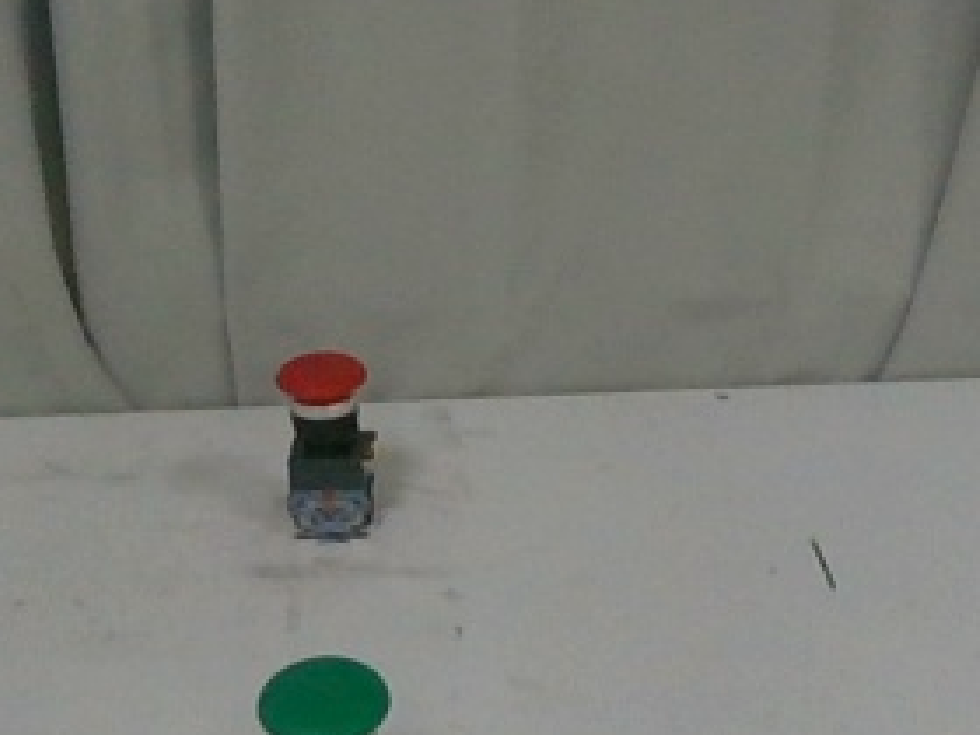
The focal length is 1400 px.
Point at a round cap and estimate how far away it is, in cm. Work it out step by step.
Pixel: (327, 701)
Opposite edges: (262, 725), (382, 685)
Apparent size = √((382 - 262)² + (725 - 685)²) = 126 px
Real size ≈ 3.6 cm
Depth = focal length × real size / apparent size = 1400 × 3.6 / 126 = 40.0 cm
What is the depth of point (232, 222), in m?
0.640
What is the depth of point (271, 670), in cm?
53.6
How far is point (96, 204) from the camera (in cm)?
63.4
